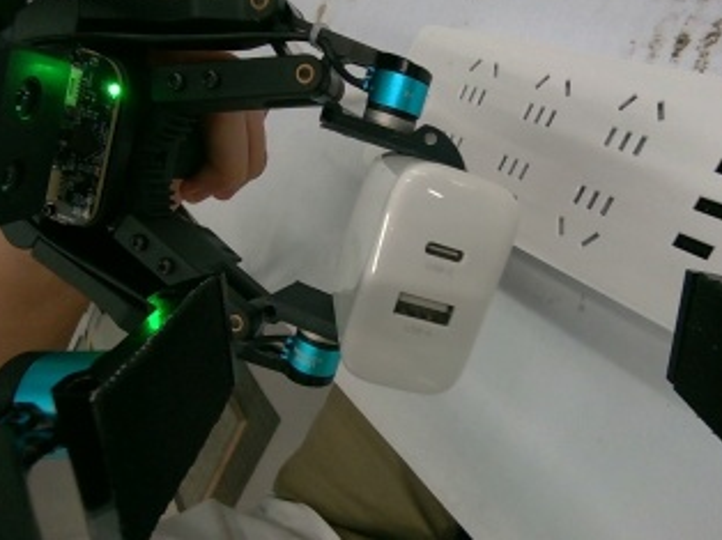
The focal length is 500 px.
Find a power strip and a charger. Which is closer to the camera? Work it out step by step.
Power strip: at (658, 136), depth: about 18.3 cm
Charger: at (428, 288), depth: about 10.0 cm
Depths: 10.0 < 18.3
Closer to the camera: charger
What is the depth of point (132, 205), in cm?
14.5
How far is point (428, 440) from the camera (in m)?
0.262
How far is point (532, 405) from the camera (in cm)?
22.7
